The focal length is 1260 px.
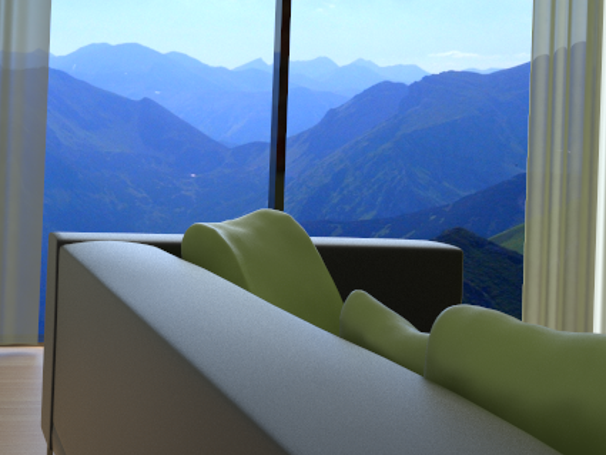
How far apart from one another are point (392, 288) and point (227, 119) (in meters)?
8.66

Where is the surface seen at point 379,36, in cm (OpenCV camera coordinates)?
(72, -178, 1170)

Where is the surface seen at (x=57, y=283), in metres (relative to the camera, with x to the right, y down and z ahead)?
(-0.56, 0.13, 2.89)

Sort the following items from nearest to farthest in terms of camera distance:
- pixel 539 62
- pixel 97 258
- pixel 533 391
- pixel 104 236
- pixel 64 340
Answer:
pixel 533 391 < pixel 97 258 < pixel 64 340 < pixel 104 236 < pixel 539 62

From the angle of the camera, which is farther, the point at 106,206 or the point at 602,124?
the point at 106,206

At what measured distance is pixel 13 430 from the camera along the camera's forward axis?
3.72 meters

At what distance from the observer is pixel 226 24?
11586 mm

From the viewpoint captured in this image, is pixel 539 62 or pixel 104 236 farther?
pixel 539 62

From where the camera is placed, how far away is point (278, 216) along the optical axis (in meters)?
2.96

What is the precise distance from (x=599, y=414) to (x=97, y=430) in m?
1.20

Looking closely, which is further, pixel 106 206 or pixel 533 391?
pixel 106 206

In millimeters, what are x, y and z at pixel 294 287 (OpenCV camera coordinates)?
(-20, 132, 2837)

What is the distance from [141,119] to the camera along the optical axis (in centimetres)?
1147

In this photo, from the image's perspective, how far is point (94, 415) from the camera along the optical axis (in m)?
2.20

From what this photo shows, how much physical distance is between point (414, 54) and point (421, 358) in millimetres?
10309

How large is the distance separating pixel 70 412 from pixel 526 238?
3465mm

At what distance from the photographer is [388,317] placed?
1676 millimetres

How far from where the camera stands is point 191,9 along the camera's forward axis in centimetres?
1152

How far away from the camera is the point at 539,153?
5636mm

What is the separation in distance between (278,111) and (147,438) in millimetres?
3860

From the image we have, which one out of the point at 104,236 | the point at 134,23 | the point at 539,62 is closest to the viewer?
the point at 104,236

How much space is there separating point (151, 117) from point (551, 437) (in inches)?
413

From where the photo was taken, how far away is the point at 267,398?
1222 millimetres
